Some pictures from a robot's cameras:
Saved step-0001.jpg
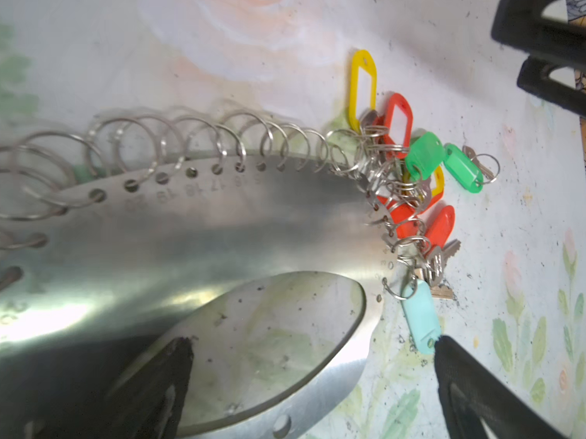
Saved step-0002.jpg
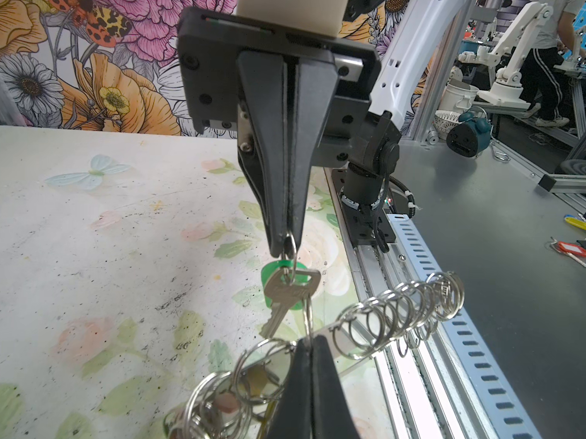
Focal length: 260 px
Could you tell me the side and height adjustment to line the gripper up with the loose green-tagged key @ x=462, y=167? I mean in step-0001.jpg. 0.122 m to the right / 0.020 m up
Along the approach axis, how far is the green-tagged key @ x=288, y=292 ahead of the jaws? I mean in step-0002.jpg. 0.023 m
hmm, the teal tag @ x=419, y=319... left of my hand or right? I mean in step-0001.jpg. Right
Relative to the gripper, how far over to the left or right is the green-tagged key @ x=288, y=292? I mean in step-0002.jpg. 0.009 m to the left
